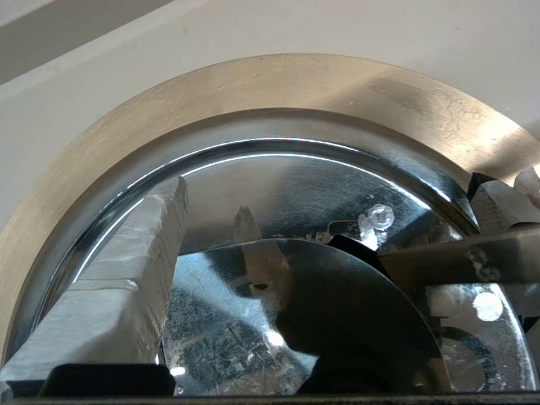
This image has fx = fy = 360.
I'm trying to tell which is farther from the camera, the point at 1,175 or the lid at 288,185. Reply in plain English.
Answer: The point at 1,175 is farther.
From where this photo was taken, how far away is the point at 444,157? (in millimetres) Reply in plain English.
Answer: Approximately 135mm.
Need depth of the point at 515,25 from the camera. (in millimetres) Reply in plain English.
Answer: The point at 515,25 sits about 138mm away.
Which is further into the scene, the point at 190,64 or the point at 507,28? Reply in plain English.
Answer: The point at 190,64 is farther.
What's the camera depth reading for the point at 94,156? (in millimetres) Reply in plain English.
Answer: It's 165mm away.
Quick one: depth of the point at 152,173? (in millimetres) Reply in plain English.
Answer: It's about 160mm away.
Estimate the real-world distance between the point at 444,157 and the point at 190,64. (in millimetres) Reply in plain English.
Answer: approx 119mm
